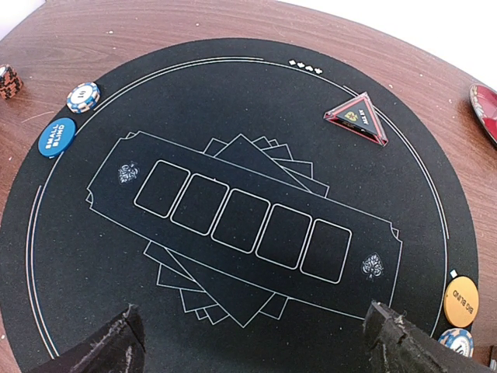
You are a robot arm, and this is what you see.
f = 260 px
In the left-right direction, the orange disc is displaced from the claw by 190 mm right.
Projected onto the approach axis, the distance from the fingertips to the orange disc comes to 53 mm.
